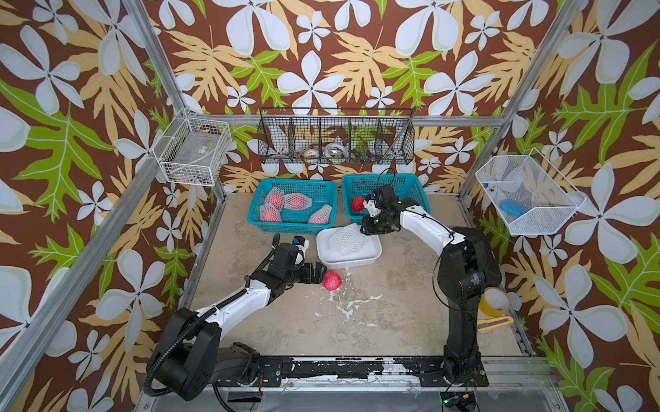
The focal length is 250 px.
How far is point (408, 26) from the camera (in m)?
0.731
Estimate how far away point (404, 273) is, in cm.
97.0
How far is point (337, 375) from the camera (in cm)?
75.6
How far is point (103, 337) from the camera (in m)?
0.606
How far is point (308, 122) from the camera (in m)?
0.939
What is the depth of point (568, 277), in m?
0.708
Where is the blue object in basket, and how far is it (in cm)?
(513, 207), 81.6 cm
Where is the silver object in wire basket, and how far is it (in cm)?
(334, 151), 98.4 cm
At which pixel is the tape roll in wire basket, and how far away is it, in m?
(311, 153), 0.976 m
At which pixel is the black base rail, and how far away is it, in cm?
(430, 373), 75.4 cm
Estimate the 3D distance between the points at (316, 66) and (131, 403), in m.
1.136
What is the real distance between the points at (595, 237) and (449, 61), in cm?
64.4
